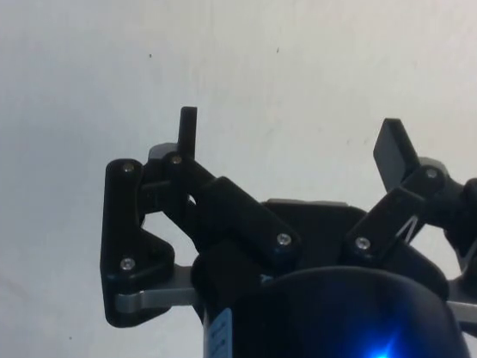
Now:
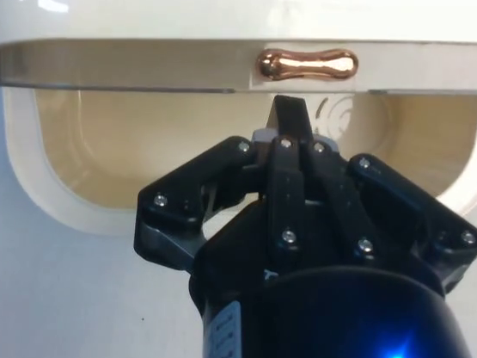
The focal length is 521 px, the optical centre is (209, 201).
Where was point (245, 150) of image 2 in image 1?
moved
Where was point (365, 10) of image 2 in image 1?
out of view
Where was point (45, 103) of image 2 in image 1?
out of view
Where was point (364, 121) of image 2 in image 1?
out of view
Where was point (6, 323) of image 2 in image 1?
[2, 62]
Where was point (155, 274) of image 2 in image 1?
[160, 5]
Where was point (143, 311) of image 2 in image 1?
[150, 50]
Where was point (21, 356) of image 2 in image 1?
[24, 98]
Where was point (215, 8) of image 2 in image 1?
out of view
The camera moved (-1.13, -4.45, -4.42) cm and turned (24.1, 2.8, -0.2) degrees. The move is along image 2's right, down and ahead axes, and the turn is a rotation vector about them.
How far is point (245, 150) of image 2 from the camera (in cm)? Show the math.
In image 1: it moved, so can't triangulate
Depth ≈ 18.4 cm
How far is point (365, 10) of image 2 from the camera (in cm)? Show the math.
In image 1: out of view, so can't triangulate
Depth ≈ 23.1 cm
